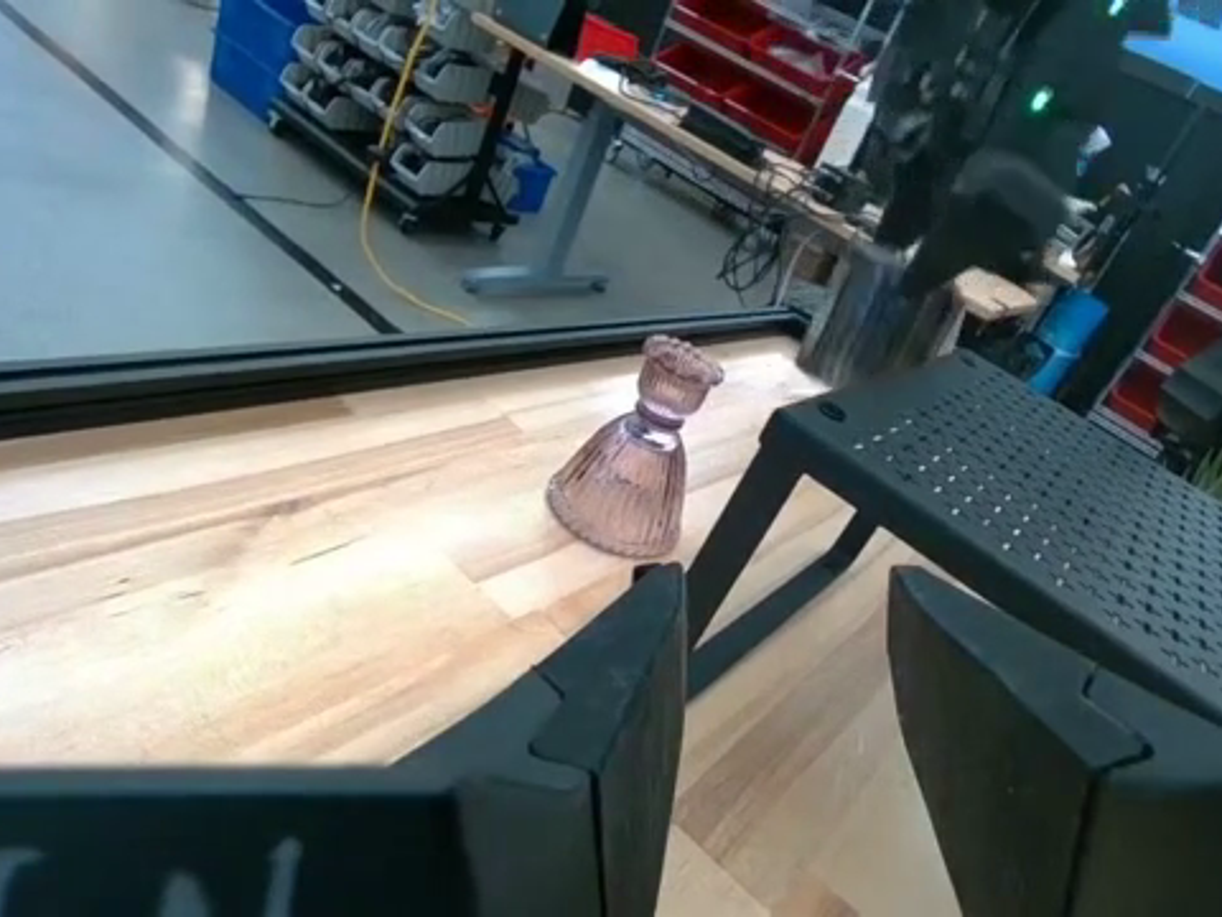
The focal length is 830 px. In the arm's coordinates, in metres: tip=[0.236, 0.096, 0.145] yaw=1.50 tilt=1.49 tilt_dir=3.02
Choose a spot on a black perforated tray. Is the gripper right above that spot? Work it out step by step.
Black perforated tray: at (1070, 531)
Spot straight below the gripper: below the picture
Offset right in the picture ≈ 0.115 m
Offset up in the picture ≈ 0.127 m
Picture right, in the arm's axes = (cos(yaw), sin(yaw)) = (cos(1.50), sin(1.50)) = (0.071, 0.997)
Picture up, in the arm's axes = (-sin(yaw), cos(yaw)) = (-0.997, 0.071)
Move = offset right × picture right + offset up × picture up = 0.115 × (0.071, 0.997) + 0.127 × (-0.997, 0.071) = (-0.118, 0.124) m
New position = tip + move = (0.236, 0.096) + (-0.118, 0.124) = (0.118, 0.220) m
Length of the move = √((-0.118)² + 0.124²) = 0.171 m
Lined up (within 0.02 m)? 0.171 ≥ 0.02, so no
